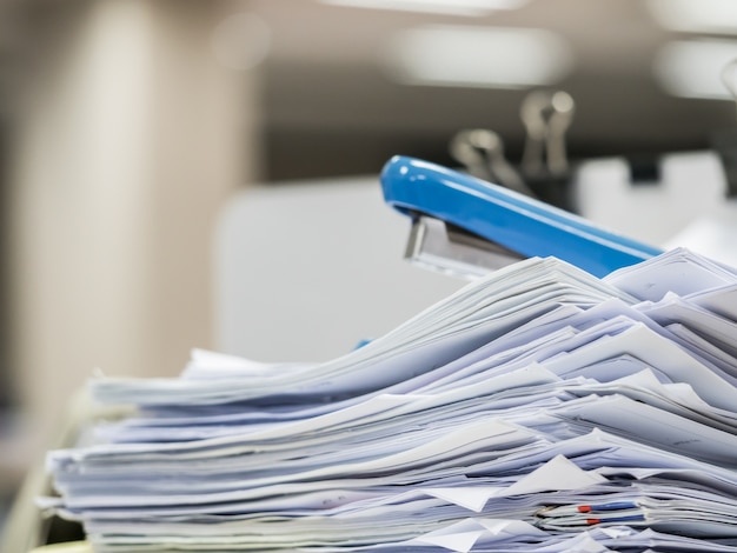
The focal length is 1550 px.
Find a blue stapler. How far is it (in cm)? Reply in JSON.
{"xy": [495, 225], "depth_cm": 58.4}
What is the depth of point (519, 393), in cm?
57.2
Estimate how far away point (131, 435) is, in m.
0.595
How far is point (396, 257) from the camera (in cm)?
70.2
